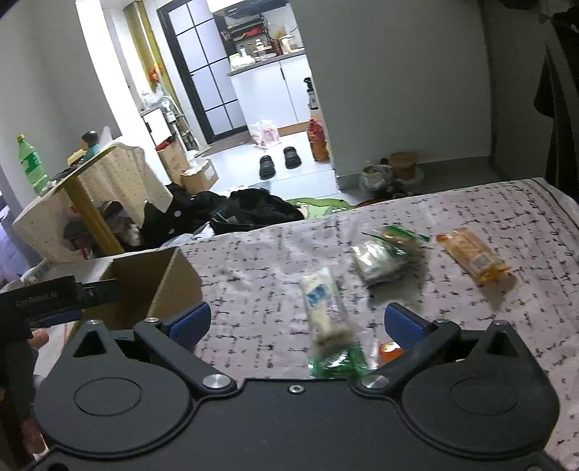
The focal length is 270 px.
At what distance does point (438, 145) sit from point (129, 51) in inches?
126.30

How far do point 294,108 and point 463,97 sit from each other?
1609mm

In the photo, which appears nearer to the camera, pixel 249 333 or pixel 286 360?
pixel 286 360

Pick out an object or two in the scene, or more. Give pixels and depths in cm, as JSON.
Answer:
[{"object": "patterned bed", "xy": [507, 217], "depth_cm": 32.7}, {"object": "white packet", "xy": [324, 304], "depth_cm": 29.6}]

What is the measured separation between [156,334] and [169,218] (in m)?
1.473

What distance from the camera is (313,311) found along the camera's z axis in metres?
0.304

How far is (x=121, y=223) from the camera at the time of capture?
145.5 centimetres

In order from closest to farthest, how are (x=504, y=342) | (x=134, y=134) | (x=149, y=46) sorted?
(x=504, y=342), (x=134, y=134), (x=149, y=46)

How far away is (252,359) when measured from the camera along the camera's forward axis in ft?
0.992

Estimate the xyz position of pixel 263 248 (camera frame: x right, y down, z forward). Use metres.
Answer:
(-0.057, 0.016, 0.465)

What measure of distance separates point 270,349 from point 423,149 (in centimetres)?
131.2

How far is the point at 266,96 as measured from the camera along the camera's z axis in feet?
7.355

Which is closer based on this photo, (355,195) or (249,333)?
(249,333)

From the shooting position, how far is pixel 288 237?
46.3 centimetres

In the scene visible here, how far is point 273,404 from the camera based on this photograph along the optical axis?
0.050 metres

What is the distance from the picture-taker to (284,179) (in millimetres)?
1722

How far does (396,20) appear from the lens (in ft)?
2.796

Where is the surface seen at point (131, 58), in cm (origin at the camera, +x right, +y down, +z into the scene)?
(-187.5, -204.8, 212.9)
